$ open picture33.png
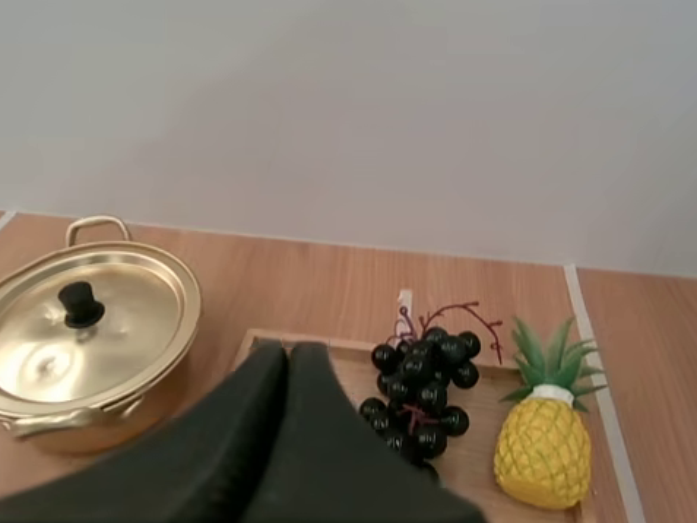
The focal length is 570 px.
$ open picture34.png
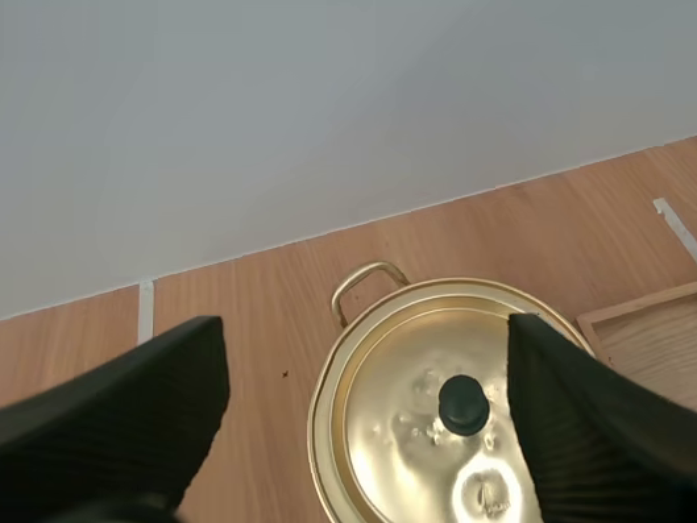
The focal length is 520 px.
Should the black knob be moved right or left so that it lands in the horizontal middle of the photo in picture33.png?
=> Right.
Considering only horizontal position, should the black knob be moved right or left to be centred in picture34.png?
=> Left.
